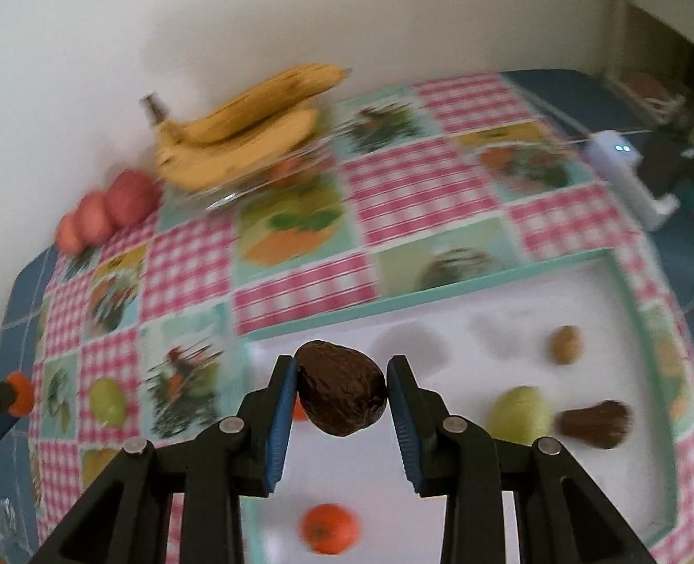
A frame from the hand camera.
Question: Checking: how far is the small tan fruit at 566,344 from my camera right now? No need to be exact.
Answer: 0.17 meters from the camera.

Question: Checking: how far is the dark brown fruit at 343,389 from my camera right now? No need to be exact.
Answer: 0.11 meters from the camera.

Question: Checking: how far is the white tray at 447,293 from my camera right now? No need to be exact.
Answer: 0.21 meters from the camera.

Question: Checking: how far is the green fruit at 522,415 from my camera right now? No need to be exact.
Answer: 0.15 meters from the camera.

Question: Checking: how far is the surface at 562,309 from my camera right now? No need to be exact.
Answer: 0.20 meters from the camera.

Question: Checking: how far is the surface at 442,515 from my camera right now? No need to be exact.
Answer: 0.16 meters from the camera.

